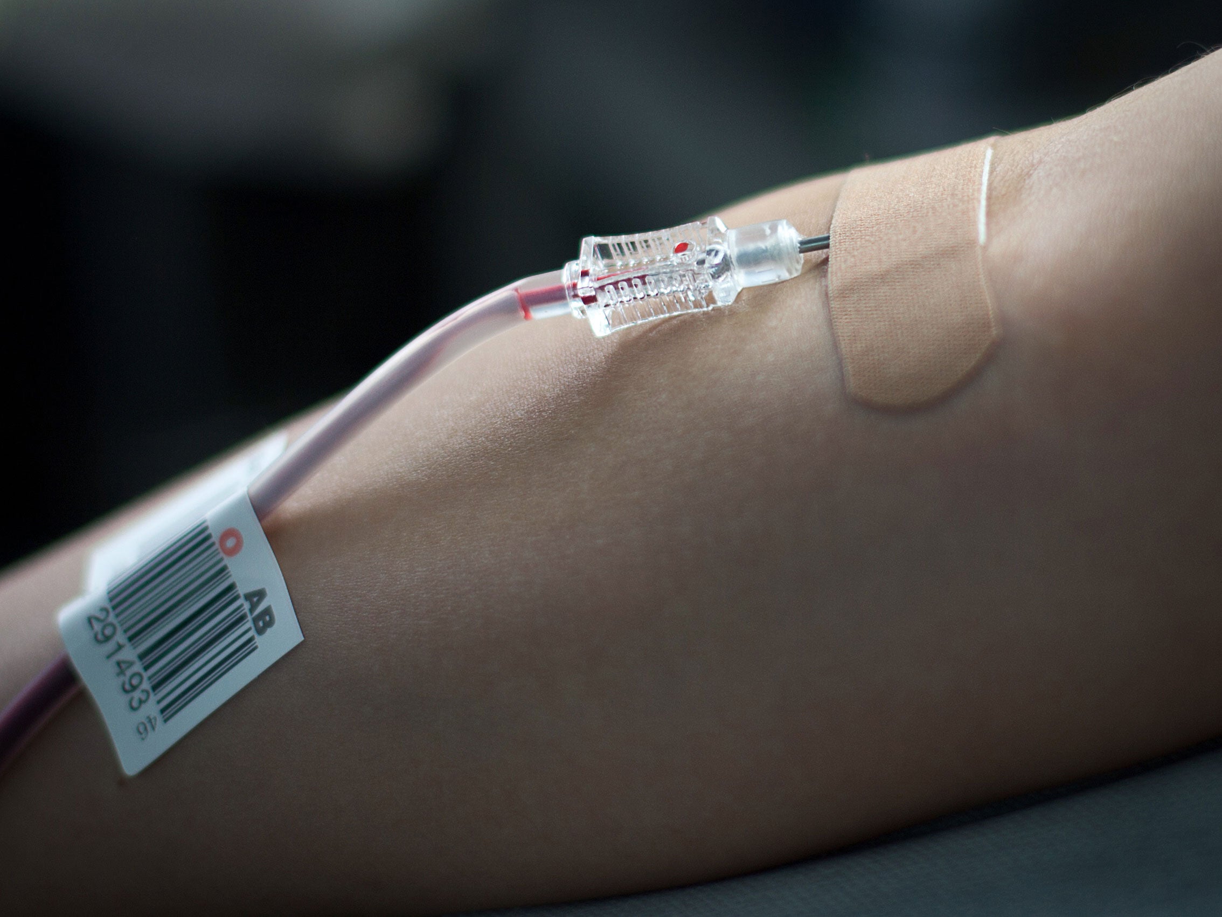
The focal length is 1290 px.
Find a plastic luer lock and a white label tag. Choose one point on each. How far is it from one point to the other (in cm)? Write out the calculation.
Plastic luer lock: at (675, 270), depth ~ 18.4 cm
White label tag: at (181, 632), depth ~ 19.4 cm
Difference across the image ~ 9.1 cm
Depth difference = 19.4 - 18.4 = 1.0 cm
Distance = sqrt(difference across the image**2 + depth difference**2) = sqrt(9.1**2 + 1.0**2) = 9.2 cm
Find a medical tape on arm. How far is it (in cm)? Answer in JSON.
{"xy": [913, 276], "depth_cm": 16.7}
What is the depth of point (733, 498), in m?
0.17
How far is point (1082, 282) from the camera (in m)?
0.16
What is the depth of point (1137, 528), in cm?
16.1
